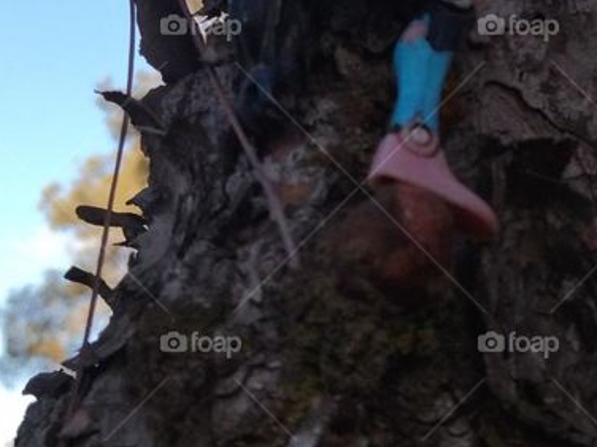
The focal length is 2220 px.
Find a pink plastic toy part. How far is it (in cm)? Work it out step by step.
Position in the image: (429, 175)
Edges: (383, 138), (496, 230)
Size in the image = sqrt((496 - 383)**2 + (230 - 138)**2) = 146 px
Physical size ~ 3.2 cm
Distance = focal length * physical size / size in the image = 2220 * 3.2 / 146 = 48.7 cm
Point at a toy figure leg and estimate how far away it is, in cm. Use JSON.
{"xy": [413, 48], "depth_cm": 50.5}
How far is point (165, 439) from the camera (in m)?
0.468
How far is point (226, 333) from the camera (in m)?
0.477
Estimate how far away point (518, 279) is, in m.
0.488
